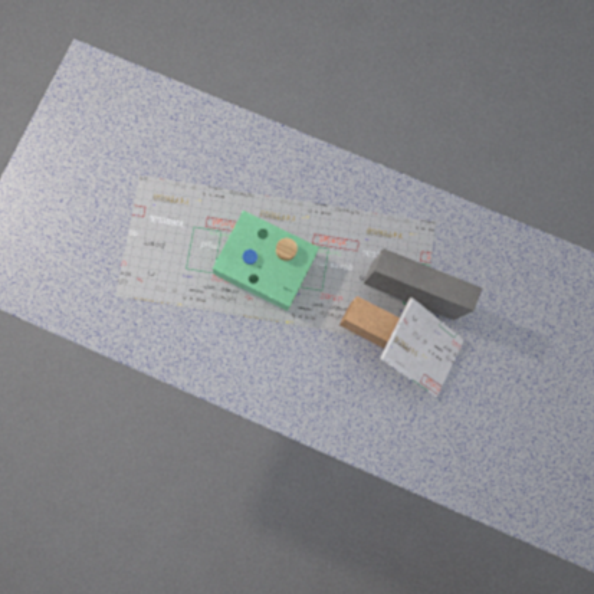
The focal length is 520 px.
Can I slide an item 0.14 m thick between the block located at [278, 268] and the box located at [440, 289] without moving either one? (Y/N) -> N.
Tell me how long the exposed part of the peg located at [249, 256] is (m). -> 0.01 m.
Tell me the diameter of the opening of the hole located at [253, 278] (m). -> 0.02 m.
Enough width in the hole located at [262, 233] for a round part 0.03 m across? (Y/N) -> N.
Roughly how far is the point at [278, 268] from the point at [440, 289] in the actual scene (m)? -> 0.27 m.
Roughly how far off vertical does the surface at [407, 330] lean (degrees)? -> 61°.
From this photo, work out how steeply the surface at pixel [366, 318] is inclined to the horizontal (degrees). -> 1°.
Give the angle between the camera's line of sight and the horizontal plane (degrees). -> 76°.
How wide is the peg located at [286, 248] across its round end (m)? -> 0.04 m.
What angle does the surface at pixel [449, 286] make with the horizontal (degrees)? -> 0°.
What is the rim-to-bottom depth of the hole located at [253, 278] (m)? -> 0.03 m.
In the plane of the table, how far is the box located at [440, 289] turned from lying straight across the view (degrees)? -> 22°.
